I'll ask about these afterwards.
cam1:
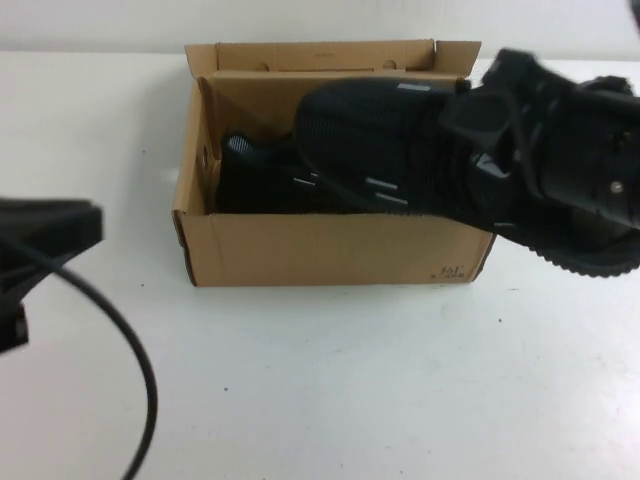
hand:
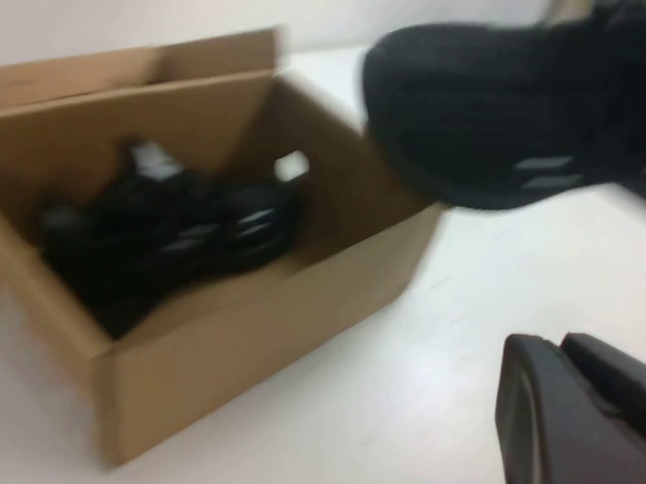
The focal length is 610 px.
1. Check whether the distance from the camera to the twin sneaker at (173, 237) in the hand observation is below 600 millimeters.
yep
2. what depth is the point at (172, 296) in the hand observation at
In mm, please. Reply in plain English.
The point at (172, 296) in the hand observation sits 479 millimeters from the camera.
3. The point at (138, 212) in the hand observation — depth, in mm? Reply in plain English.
The point at (138, 212) in the hand observation sits 439 millimeters from the camera.
